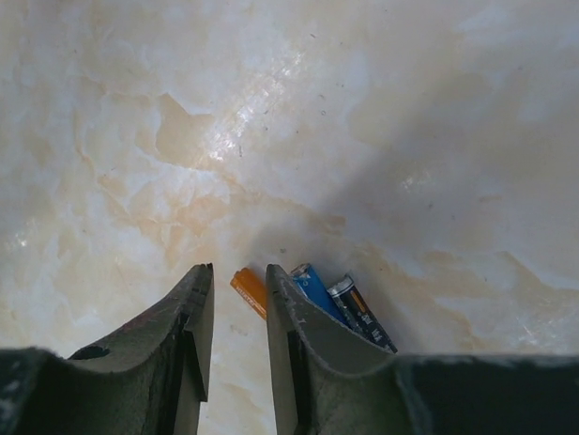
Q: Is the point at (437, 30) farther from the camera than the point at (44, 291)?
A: nope
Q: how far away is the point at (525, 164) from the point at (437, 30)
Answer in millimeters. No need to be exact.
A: 52 mm
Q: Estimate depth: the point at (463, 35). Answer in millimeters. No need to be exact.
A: 137 mm
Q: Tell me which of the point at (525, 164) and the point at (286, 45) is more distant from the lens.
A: the point at (286, 45)
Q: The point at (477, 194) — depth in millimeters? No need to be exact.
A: 142 mm
